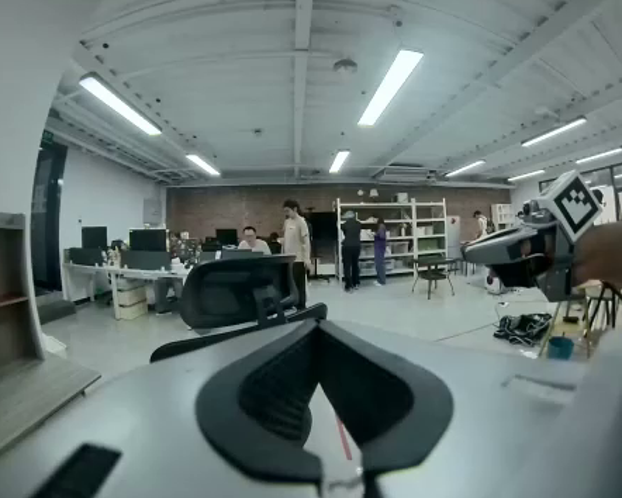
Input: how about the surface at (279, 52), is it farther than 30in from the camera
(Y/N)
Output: Y.
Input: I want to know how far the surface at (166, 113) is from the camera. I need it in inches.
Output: I'd estimate 92.0in.
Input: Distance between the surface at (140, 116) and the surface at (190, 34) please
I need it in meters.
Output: Approximately 1.029m.
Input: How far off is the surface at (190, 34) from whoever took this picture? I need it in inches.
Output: Looks like 44.2in.
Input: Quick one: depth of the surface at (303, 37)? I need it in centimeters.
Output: It's 116.2cm away.
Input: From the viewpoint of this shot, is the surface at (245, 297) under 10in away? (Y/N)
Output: N.
